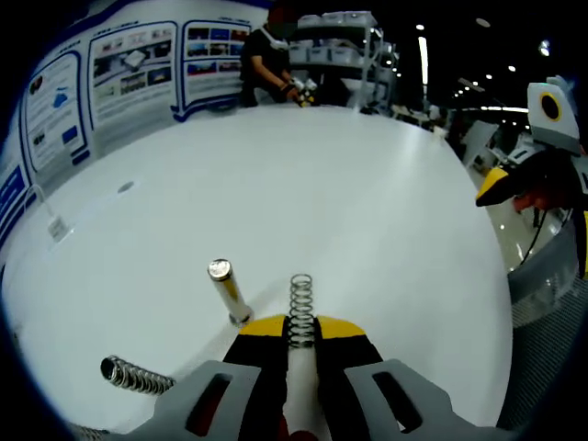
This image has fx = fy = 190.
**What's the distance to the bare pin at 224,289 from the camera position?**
Depth: 84 millimeters.

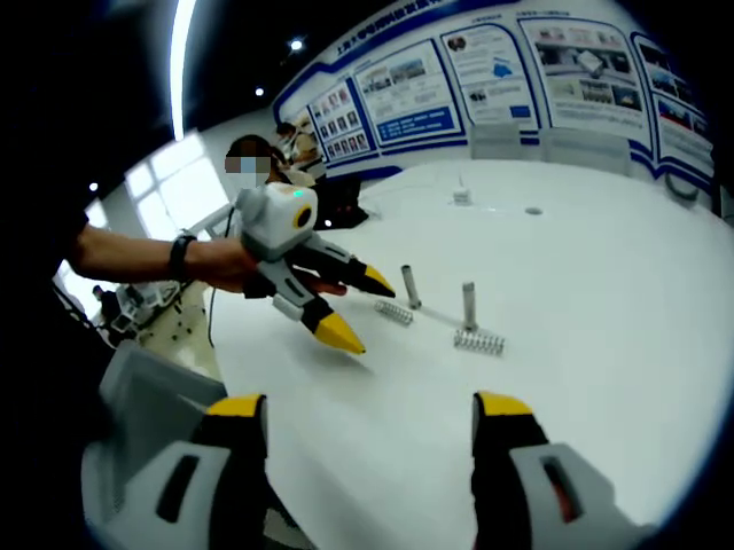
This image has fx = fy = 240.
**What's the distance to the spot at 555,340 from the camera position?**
Depth: 184 millimeters.

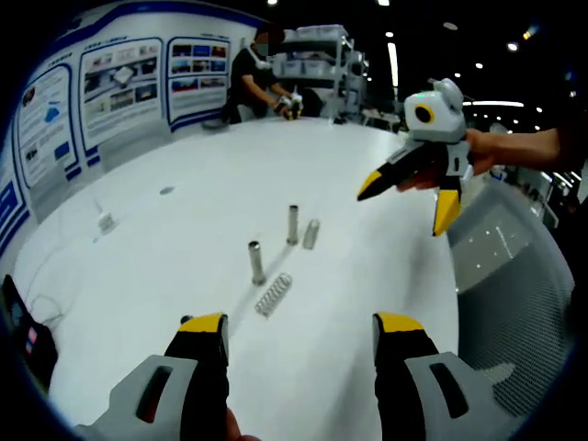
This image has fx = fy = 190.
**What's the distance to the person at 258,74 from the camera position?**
Depth: 1126 millimeters.

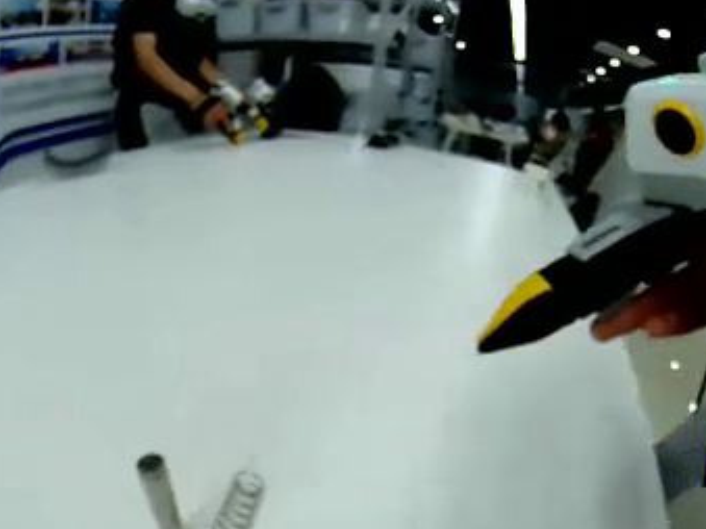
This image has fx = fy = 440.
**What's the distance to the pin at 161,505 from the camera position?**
Depth: 138 millimeters.

